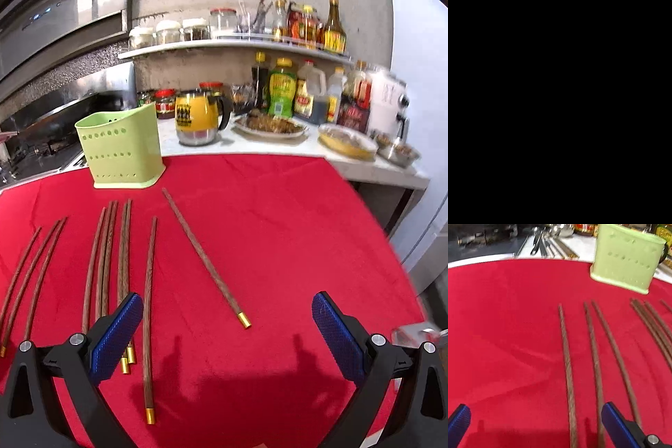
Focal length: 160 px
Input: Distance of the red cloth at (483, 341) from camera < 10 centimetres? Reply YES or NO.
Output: NO
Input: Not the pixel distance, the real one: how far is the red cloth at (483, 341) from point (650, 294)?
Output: 36.1 centimetres
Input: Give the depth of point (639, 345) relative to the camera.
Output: 22.0 centimetres
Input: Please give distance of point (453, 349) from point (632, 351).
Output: 24.6 centimetres
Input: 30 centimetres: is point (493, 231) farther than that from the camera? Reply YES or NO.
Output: YES
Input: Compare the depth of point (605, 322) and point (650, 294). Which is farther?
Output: point (650, 294)
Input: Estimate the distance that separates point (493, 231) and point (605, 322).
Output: 52.1 centimetres
